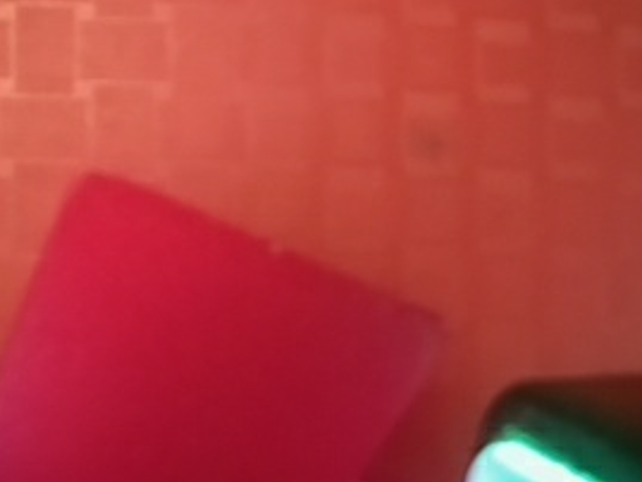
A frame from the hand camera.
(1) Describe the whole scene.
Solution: A blurry close-up shows a smooth, crimson, square-cornered object lying on an orange-red surface with a woven or grid-like pattern. A dark object with a bright teal-green highlight pokes into the lower right corner, and it may be part of the gripper.
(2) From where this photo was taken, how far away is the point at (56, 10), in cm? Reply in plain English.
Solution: About 7.9 cm.
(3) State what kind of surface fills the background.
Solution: An orange-red surface with a woven-look pattern
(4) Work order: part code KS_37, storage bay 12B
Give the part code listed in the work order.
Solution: The part code is KS_37.
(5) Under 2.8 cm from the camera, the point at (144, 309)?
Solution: no
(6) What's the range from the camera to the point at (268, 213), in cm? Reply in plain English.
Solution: It's roughly 8.4 cm from the lens.
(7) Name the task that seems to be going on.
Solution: Possibly picking up or placing a flat-looking object
